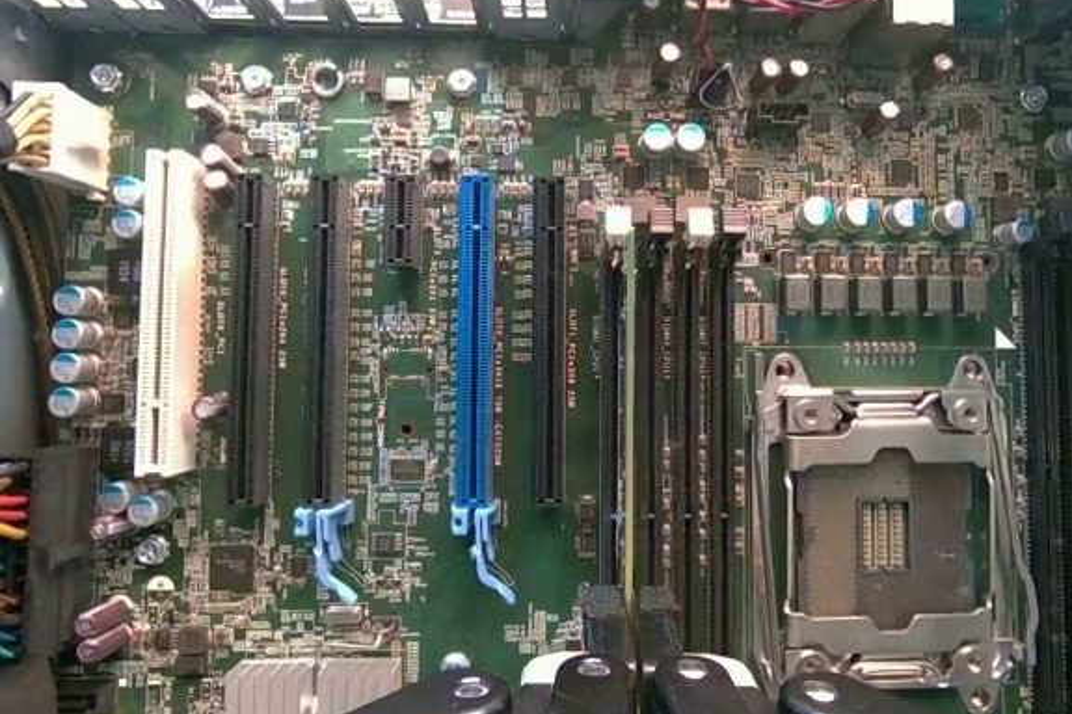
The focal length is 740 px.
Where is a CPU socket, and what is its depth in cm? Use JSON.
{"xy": [884, 530], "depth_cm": 21.0}
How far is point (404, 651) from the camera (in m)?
0.203
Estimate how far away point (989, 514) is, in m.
0.212
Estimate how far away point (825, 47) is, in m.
0.219
